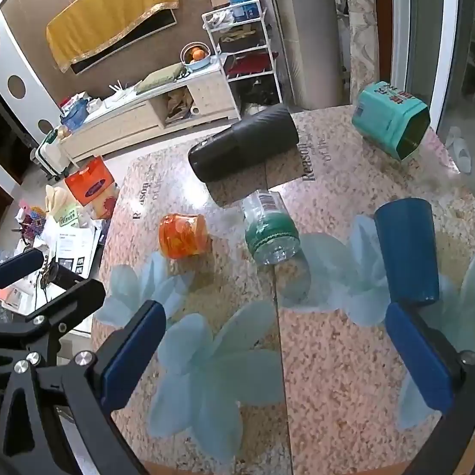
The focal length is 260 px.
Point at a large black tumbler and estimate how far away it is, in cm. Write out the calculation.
Location: (264, 134)
Edges: (233, 124), (252, 165)
Size in pixels = sqrt((252 - 233)^2 + (165 - 124)^2) = 45 px
True size: about 7.3 cm
Depth = focal length * true size / size in pixels = 260 * 7.3 / 45 = 42.2 cm
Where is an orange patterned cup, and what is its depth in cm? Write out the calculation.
Location: (183, 234)
Edges: (178, 214), (187, 256)
Size in pixels = sqrt((187 - 178)^2 + (256 - 214)^2) = 43 px
True size: about 5.9 cm
Depth = focal length * true size / size in pixels = 260 * 5.9 / 43 = 35.7 cm
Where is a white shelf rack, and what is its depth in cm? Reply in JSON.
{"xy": [206, 16], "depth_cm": 109.7}
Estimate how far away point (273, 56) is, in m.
1.340
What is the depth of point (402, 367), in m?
0.245
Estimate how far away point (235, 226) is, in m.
0.388
